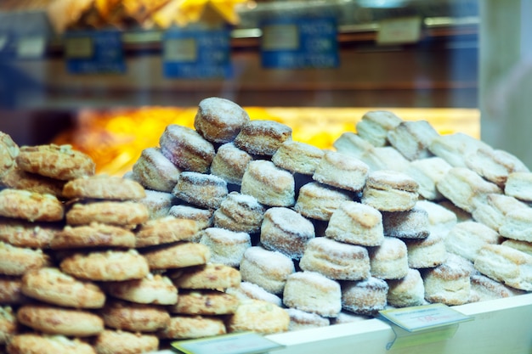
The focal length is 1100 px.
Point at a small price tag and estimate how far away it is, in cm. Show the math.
Location: (424, 317)
Edge pixels: (382, 317), (471, 317)
Size in the image = 471 - 382 = 89 px
Real size ≈ 7.8 cm
Distance = focal length · real size / size in the image = 1100 · 7.8 / 89 = 96.4 cm
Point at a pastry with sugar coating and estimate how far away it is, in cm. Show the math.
Location: (336, 259)
Edge pixels: (303, 253), (369, 266)
Size in the image = √((369 - 303)² + (266 - 253)²) = 67 px
Real size ≈ 5.8 cm
Distance = focal length · real size / size in the image = 1100 · 5.8 / 67 = 95.2 cm
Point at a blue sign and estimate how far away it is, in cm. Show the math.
Location: (300, 42)
Edge pixels: (261, 43), (337, 42)
Size in the image = √((337 - 261)² + (43 - 42)²) = 76 px
Real size ≈ 11.7 cm
Distance = focal length · real size / size in the image = 1100 · 11.7 / 76 = 169.3 cm
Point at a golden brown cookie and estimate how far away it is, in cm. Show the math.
Location: (106, 266)
Edge pixels: (59, 266), (149, 266)
Size in the image = 149 - 59 = 90 px
Real size ≈ 6.7 cm
Distance = focal length · real size / size in the image = 1100 · 6.7 / 90 = 81.9 cm
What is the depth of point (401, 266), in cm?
99.4
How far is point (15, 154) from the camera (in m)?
0.916
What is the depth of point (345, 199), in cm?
101.7
